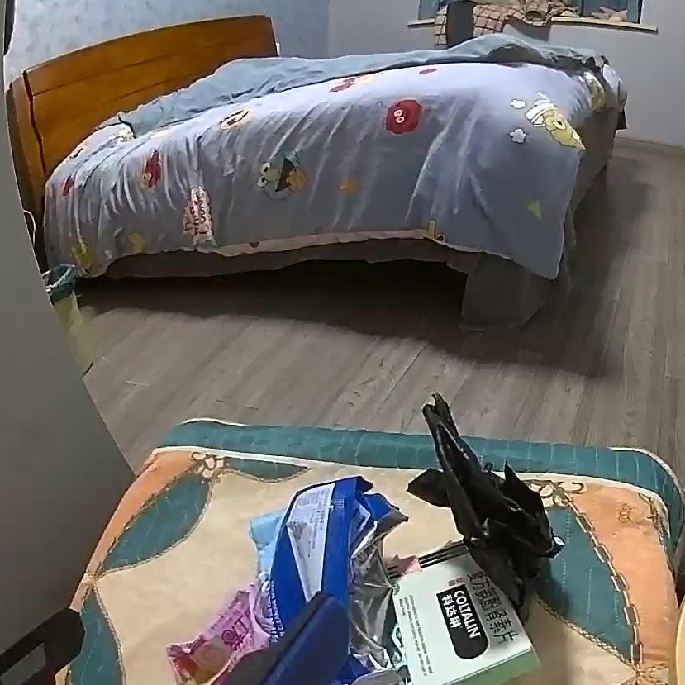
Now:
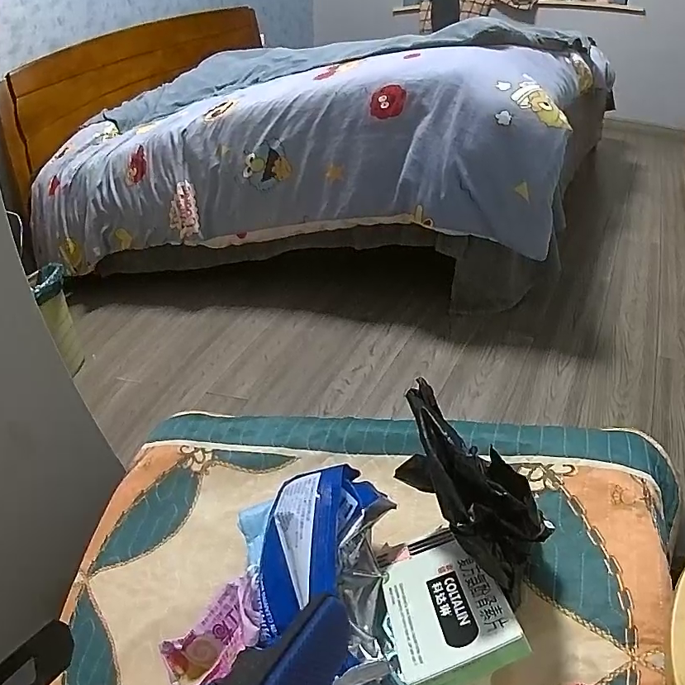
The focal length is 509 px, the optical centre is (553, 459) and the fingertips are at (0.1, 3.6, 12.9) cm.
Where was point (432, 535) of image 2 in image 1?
[443, 548]
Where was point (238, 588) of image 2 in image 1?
[249, 595]
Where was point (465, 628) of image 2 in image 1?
[475, 640]
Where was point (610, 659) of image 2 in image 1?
[616, 674]
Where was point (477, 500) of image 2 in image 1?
[492, 515]
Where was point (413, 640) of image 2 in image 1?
[423, 651]
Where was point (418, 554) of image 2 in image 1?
[429, 566]
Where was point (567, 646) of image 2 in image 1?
[574, 660]
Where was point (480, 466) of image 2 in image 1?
[494, 482]
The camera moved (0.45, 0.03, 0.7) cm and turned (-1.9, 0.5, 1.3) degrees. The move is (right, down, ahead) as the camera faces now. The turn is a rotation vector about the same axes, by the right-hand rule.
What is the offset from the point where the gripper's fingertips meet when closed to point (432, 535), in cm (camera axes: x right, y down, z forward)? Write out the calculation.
In image 1: (443, 548)
Lens distortion: small
Corrected for the turn = (443, 548) rotated by (1.9, -0.5, -1.3) degrees = (441, 533)
Parallax in x = 441 - 432 = 9 px, too small to triangulate
Depth ≈ 35.1 cm
Right of the camera ≈ -8.5 cm
Down from the camera ≈ 5.4 cm
From the fingertips = (right, down, depth) - fingertips = (-8.5, 5.4, 35.1) - (0.1, 3.6, 12.9) = (-8.6, 1.8, 22.2) cm
Between the fingers? no
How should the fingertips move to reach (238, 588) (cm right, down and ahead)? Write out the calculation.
In image 1: (249, 595)
Lens distortion: too large to triangulate
Depth ≈ 27.2 cm
Right of the camera ≈ -20.1 cm
Down from the camera ≈ 8.3 cm
From the fingertips = (right, down, depth) - fingertips = (-20.1, 8.3, 27.2) - (0.1, 3.6, 12.9) = (-20.2, 4.7, 14.3) cm
Between the fingers? no
